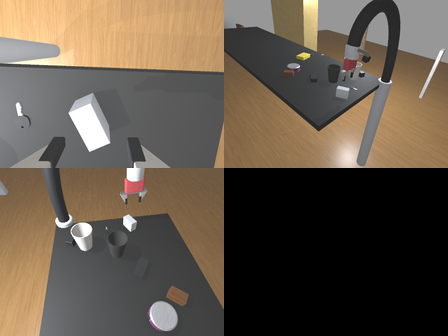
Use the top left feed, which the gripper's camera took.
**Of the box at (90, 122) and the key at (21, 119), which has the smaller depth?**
box

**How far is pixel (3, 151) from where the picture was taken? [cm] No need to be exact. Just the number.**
26

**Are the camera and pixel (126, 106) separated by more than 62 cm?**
No.

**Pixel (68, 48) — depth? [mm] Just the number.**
1070

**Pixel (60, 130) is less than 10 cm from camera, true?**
No.

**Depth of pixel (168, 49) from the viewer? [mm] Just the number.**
1112

